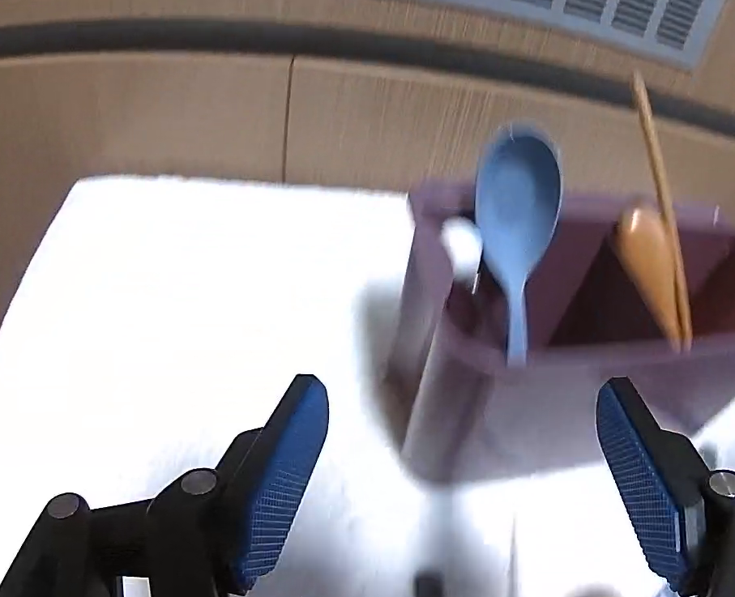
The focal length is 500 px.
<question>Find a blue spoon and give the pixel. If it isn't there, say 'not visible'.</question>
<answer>(517, 203)</answer>
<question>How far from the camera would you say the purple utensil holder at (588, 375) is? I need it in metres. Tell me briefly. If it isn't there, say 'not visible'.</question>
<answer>Seen from the camera, the purple utensil holder at (588, 375) lies at a depth of 0.152m.</answer>
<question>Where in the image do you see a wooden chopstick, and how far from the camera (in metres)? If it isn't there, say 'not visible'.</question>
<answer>(657, 163), 0.194m</answer>
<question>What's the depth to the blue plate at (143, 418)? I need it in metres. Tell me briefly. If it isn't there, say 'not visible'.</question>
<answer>not visible</answer>
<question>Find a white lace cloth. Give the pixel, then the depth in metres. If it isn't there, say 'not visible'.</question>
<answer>not visible</answer>
